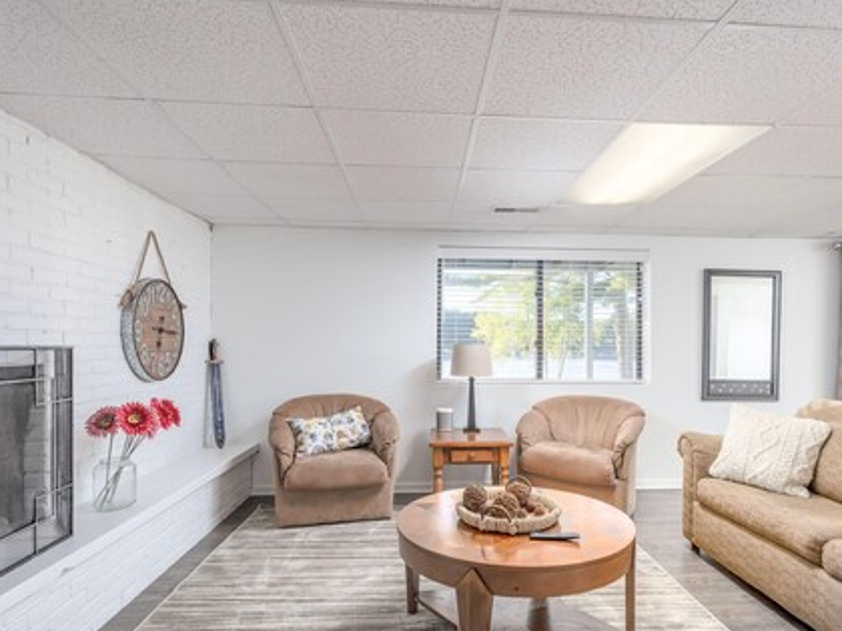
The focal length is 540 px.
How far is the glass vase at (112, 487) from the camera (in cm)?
276.2
